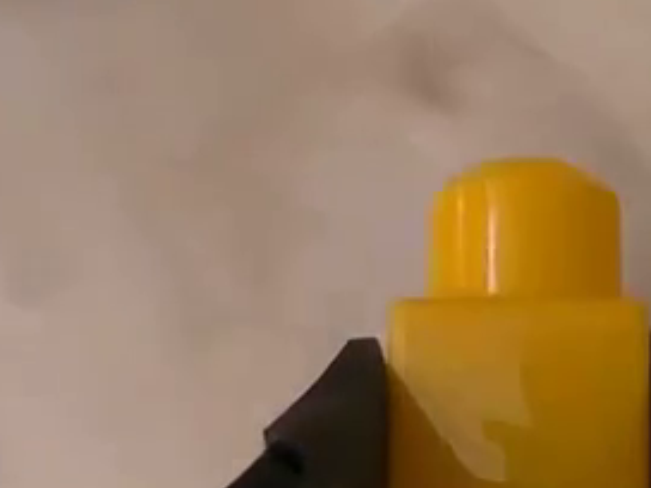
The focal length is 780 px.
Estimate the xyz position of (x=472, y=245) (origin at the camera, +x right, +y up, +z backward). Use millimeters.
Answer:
(21, 0, -108)

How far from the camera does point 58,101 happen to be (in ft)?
0.821

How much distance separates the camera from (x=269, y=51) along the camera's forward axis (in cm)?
22.1

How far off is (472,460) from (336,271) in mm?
109

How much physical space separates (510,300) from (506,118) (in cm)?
9.9

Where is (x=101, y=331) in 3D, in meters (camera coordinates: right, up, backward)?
(-0.065, -0.026, -0.229)

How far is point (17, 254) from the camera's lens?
0.247 meters

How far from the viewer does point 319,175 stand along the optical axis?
208 mm

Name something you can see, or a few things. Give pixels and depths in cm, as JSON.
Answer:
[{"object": "wooden table", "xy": [80, 139], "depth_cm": 24.4}]

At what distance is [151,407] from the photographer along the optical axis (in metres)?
0.218

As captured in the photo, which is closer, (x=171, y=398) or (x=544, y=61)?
(x=544, y=61)

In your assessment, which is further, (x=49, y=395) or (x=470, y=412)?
(x=49, y=395)

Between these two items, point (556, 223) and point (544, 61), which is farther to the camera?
point (544, 61)

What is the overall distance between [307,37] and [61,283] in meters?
0.104

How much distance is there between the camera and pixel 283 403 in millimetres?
201

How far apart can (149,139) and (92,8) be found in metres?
0.052

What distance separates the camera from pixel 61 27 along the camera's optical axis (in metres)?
0.255

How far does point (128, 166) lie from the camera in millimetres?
235
